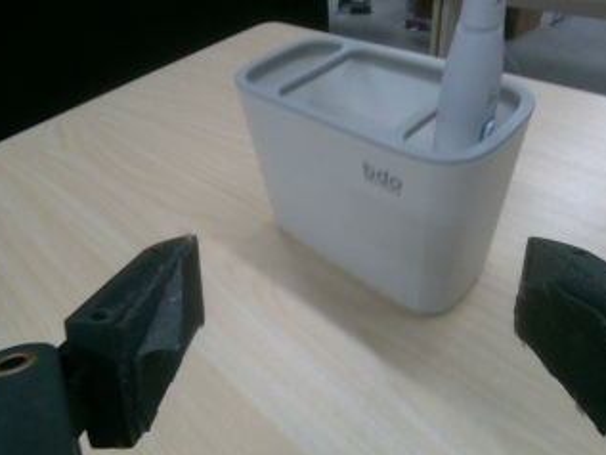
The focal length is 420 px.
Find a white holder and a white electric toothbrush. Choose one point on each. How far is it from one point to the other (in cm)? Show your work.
White holder: pixel (390, 207), depth ~ 18.6 cm
White electric toothbrush: pixel (475, 64), depth ~ 15.2 cm
Offset in the image plane ~ 5.7 cm
Depth offset = 18.6 - 15.2 = 3.4 cm
Total distance = sqrt(offset in the image plane**2 + depth offset**2) = sqrt(5.7**2 + 3.4**2) = 6.6 cm
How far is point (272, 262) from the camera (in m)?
0.277
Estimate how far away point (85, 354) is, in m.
0.064
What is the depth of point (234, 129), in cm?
40.1
